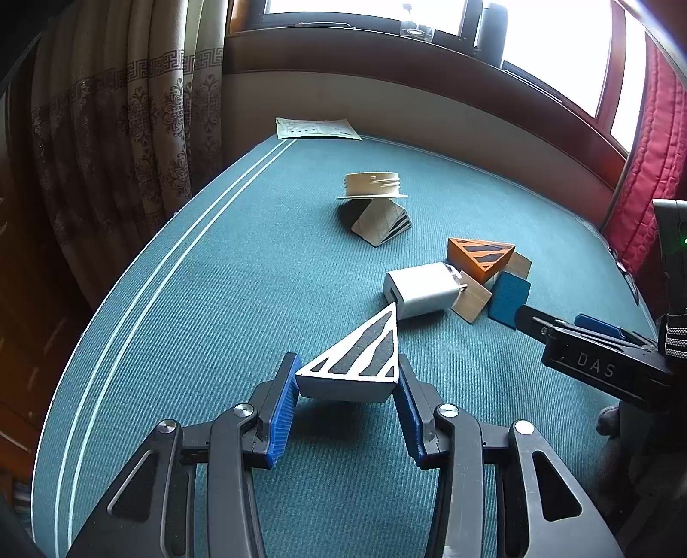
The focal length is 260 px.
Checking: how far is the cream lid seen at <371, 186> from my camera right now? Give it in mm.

210 millimetres

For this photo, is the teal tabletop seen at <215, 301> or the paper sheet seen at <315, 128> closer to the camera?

the teal tabletop

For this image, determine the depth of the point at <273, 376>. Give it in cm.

13.0 centimetres

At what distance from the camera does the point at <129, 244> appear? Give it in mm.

580 millimetres

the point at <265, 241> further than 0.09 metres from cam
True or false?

true

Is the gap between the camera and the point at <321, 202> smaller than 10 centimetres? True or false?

false

